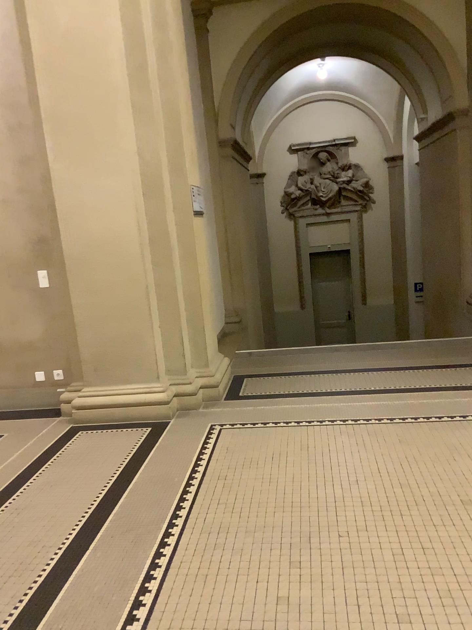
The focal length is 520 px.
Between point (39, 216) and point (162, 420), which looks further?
point (39, 216)

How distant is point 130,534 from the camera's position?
2586 millimetres

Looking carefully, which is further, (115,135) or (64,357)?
(64,357)

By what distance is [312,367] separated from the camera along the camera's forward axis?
496 cm

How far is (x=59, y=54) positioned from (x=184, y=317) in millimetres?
2206

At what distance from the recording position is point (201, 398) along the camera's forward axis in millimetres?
4426

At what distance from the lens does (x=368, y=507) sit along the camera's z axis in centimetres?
262

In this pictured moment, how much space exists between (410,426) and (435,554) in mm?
1403

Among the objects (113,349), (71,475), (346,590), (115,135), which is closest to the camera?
(346,590)

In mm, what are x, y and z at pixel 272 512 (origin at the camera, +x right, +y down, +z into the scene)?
(194, 1040, 2666)

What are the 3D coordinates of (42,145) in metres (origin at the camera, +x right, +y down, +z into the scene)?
(-1.55, -1.30, 4.18)

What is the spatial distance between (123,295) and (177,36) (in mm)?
2095

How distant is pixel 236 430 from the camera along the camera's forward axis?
12.4 ft

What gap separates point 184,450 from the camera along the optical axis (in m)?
3.50

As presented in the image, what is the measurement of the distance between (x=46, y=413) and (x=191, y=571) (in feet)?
9.16

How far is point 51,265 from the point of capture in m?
4.46

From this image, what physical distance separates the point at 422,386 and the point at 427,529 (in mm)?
1995

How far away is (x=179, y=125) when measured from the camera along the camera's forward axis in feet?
14.1

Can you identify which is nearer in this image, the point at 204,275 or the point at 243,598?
the point at 243,598

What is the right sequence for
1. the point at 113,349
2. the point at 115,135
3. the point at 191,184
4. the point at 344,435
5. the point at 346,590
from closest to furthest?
the point at 346,590 < the point at 344,435 < the point at 115,135 < the point at 113,349 < the point at 191,184

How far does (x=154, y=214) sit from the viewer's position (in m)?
4.15

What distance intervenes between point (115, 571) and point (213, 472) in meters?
0.94

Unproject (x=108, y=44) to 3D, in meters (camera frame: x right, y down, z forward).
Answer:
(-0.93, -1.94, 3.85)
